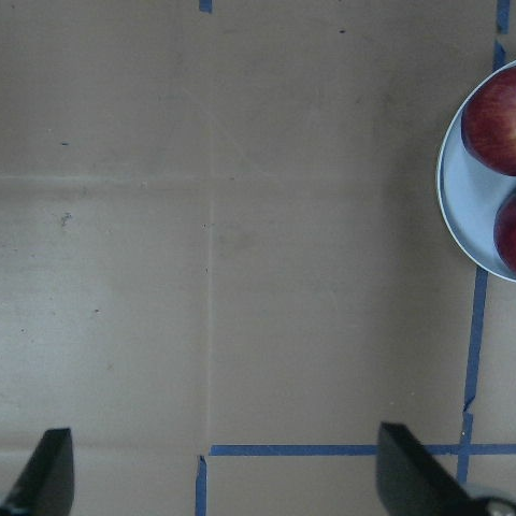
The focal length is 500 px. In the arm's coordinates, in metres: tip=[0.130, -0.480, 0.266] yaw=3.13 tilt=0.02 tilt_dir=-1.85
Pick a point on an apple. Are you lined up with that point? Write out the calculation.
Apple: at (495, 115)
Going straight down, the gripper lands at: (200, 301)
Offset right in the image ≈ 0.203 m
Offset up in the image ≈ 0.136 m
Image right, in the arm's axes = (cos(yaw), sin(yaw)) = (cos(3.13), sin(3.13)) = (-1.000, 0.012)
Image up, in the arm's axes = (-sin(yaw), cos(yaw)) = (-0.012, -1.000)
Move = offset right * image right + offset up * image up = 0.203 * (-1.000, 0.012) + 0.136 * (-0.012, -1.000) = (-0.205, -0.134) m
Goal = tip + move = (0.130, -0.480) + (-0.205, -0.134) = (-0.075, -0.614) m
Distance to move = sqrt((-0.205)^2 + (-0.134)^2) = 0.245 m
Lined up (within 0.02 m)? 0.245 >= 0.02, so no
